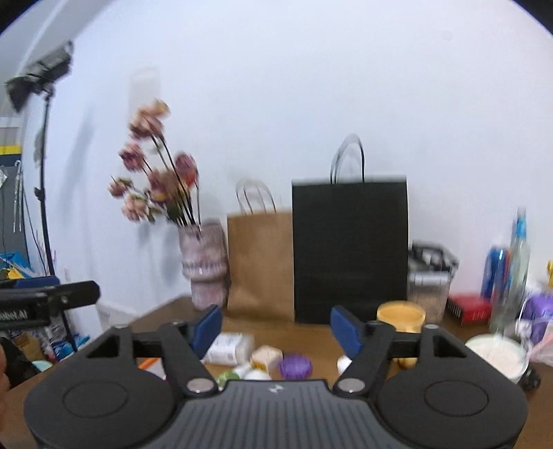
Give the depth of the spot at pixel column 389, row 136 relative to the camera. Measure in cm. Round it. About 54 centimetres.
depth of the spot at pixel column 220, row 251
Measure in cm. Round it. The spot at pixel column 220, row 251 sits about 70 centimetres away.
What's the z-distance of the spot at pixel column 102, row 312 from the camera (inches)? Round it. About 45 inches.
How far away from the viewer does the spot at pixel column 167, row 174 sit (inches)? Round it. Depth: 22 inches.
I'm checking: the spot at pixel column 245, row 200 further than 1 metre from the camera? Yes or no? no
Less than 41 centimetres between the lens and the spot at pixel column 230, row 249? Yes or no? no
